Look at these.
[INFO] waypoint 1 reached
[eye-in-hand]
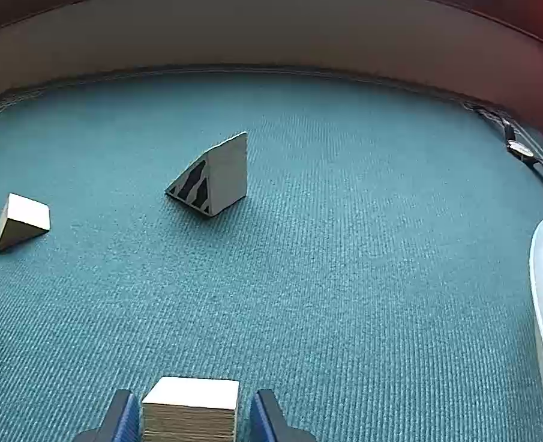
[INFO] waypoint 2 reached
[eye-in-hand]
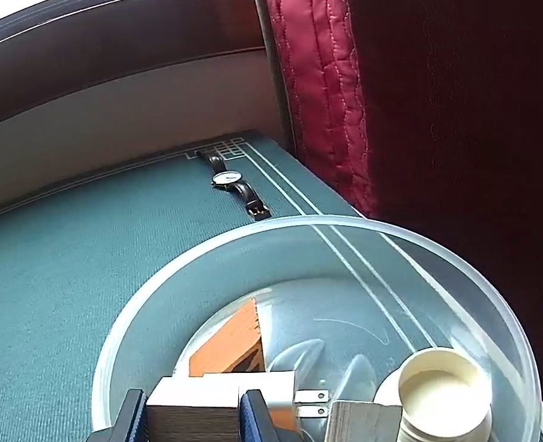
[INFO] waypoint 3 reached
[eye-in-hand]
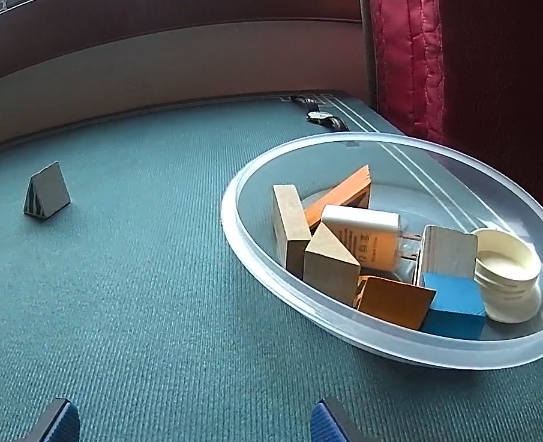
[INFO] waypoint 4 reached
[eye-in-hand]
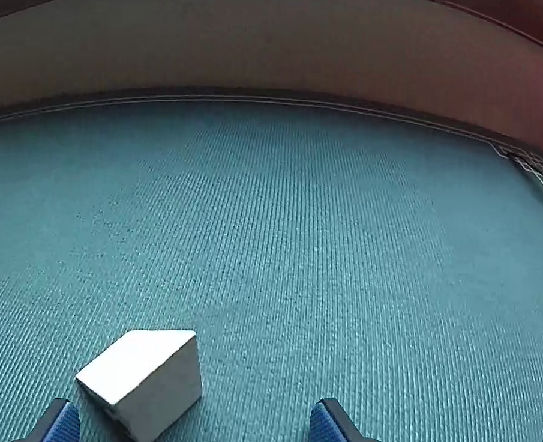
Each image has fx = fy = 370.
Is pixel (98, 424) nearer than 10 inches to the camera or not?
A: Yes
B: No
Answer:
A
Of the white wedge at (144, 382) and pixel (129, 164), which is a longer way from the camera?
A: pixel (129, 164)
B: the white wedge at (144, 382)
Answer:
A
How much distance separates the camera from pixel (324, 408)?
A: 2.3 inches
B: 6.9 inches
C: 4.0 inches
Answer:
C
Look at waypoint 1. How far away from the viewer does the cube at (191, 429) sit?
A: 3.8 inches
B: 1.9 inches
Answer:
A
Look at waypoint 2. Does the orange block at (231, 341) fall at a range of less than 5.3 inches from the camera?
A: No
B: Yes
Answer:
A
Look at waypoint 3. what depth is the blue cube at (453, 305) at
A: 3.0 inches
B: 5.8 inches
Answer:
B
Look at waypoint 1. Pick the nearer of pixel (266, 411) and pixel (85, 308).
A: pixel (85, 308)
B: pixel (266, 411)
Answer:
B
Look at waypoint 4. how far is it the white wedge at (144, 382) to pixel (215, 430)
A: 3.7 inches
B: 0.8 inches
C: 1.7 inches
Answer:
C
